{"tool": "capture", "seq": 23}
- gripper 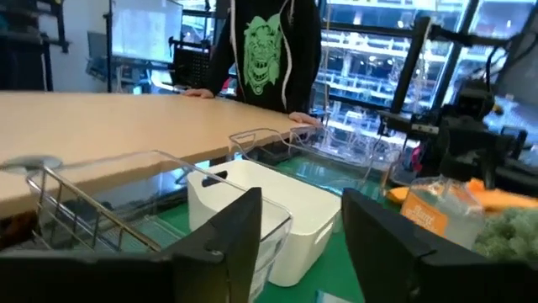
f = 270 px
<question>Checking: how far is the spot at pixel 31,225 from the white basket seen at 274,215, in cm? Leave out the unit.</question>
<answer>32.4</answer>
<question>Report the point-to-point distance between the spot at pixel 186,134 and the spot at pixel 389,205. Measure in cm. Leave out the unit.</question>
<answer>55.1</answer>
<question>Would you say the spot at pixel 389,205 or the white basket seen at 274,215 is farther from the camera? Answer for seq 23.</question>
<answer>spot at pixel 389,205</answer>
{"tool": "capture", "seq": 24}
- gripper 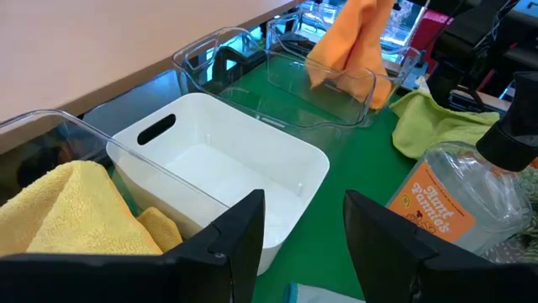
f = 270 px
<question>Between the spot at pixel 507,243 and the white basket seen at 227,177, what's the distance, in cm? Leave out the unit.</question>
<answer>30.6</answer>
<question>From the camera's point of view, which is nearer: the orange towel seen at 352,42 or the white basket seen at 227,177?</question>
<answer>white basket</answer>
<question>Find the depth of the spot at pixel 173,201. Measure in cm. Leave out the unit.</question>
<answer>24.5</answer>
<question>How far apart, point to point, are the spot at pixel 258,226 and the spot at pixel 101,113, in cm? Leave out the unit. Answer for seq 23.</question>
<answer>88.0</answer>
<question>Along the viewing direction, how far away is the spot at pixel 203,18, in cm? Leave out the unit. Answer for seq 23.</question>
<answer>391.8</answer>
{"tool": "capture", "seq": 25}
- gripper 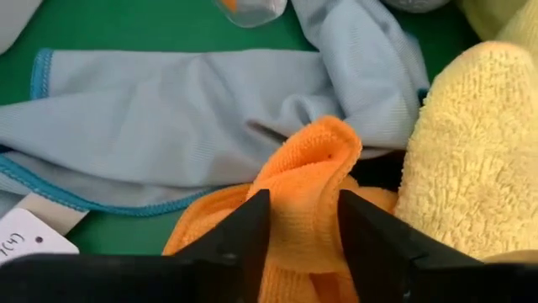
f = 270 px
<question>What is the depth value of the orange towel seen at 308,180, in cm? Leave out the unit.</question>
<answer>10.0</answer>
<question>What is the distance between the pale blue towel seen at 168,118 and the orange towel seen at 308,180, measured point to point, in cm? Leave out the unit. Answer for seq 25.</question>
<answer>8.9</answer>
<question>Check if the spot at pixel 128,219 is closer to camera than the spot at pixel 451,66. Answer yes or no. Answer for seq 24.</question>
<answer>Yes.</answer>
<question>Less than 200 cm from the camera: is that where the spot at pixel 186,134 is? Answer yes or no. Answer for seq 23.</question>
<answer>Yes.</answer>
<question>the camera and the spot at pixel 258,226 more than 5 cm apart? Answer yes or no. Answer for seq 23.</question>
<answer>Yes.</answer>
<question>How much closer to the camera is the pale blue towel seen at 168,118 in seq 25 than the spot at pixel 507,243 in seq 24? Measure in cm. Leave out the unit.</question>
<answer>11.5</answer>
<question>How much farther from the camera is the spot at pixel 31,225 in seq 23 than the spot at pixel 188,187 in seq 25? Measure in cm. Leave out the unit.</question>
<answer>21.3</answer>
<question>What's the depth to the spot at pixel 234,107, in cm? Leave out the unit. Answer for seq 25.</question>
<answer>14.0</answer>
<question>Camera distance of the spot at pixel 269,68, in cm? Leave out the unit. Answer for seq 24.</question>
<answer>54.7</answer>
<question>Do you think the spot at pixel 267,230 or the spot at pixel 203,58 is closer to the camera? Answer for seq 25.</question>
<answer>spot at pixel 267,230</answer>
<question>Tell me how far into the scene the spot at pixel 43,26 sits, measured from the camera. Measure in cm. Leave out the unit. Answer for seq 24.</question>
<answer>52.1</answer>
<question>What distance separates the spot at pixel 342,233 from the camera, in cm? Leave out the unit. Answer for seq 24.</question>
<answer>32.0</answer>
